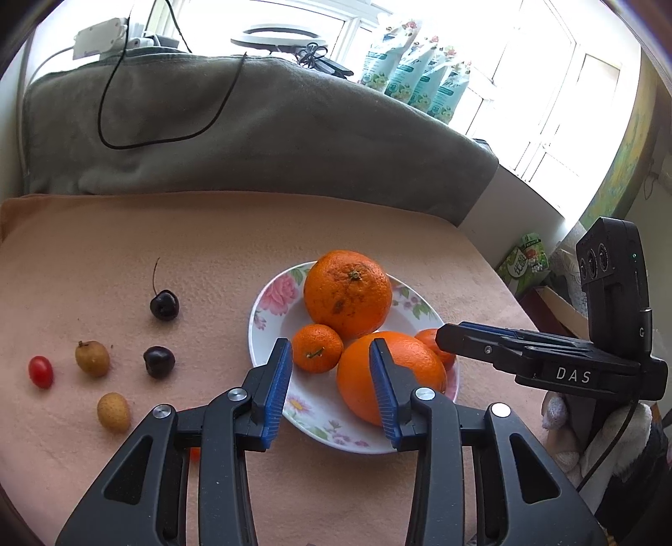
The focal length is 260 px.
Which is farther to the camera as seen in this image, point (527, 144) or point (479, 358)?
point (527, 144)

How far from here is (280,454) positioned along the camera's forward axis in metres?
0.138

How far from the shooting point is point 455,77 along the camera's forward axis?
1.378 ft

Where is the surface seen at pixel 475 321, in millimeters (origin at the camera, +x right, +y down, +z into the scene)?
(190, 55, 301)

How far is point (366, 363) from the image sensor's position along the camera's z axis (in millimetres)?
150

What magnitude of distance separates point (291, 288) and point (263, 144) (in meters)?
0.179

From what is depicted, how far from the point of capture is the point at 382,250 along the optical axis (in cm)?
34.6

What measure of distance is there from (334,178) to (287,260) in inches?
5.97

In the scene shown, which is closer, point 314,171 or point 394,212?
point 314,171

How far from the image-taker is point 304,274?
235 mm

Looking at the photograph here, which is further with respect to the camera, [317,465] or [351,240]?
[351,240]

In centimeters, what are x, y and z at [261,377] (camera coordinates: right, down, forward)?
(-2.6, 3.7, 9.0)

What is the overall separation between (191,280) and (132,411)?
0.432 ft

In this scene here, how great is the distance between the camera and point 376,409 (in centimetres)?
14.1

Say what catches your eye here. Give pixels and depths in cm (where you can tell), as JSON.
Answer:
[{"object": "grey blanket", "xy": [252, 126], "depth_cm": 24.9}, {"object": "cherry tomato", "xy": [40, 371]}, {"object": "floral plate", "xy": [269, 311], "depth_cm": 19.5}, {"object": "peach-coloured cloth", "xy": [210, 235], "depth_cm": 26.3}]

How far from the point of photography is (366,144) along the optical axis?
1.055 ft

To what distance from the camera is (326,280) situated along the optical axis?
192 mm

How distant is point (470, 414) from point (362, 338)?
0.104 metres
